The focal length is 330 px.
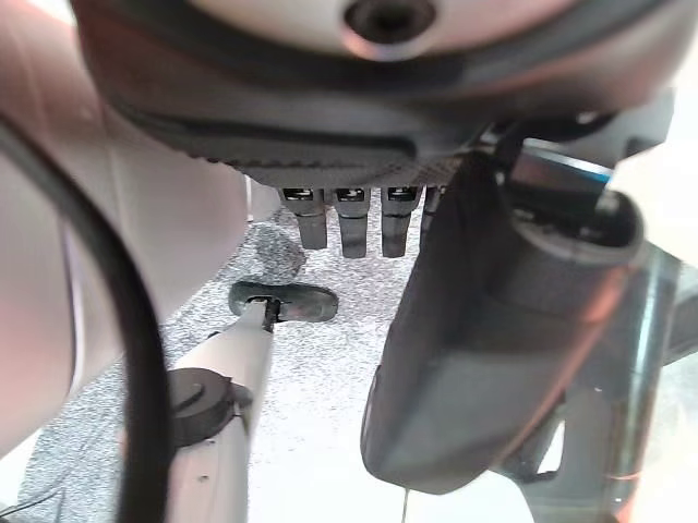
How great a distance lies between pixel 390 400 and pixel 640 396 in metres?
0.411

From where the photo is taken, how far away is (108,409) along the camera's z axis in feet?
2.199

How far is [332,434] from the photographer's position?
2.428 ft

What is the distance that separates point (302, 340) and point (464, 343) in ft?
2.072

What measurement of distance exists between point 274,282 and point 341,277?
0.402ft

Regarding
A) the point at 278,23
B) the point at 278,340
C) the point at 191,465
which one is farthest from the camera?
the point at 278,340

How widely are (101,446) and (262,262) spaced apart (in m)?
0.554

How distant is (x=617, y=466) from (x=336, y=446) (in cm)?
54.8

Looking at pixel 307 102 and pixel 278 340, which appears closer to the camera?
pixel 307 102

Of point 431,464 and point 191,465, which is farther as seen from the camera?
point 191,465

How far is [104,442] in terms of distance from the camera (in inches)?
27.39

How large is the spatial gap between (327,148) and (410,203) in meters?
0.084

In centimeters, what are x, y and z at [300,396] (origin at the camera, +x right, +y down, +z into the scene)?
(-13.8, 25.8, 69.6)

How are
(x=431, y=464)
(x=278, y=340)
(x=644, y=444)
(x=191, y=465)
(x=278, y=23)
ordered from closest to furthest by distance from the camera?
1. (x=278, y=23)
2. (x=431, y=464)
3. (x=191, y=465)
4. (x=644, y=444)
5. (x=278, y=340)

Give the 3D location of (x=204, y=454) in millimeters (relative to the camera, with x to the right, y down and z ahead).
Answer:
(-126, 141, 257)

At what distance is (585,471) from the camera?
0.406 meters

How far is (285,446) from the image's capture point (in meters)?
0.740

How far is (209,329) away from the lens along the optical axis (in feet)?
2.000

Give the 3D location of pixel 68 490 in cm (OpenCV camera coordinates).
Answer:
(-67.1, 48.9, 72.7)

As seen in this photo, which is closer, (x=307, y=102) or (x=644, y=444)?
(x=307, y=102)

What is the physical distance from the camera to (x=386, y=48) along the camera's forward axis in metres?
0.044

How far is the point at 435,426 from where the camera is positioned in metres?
0.059

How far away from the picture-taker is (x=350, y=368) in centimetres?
68.3
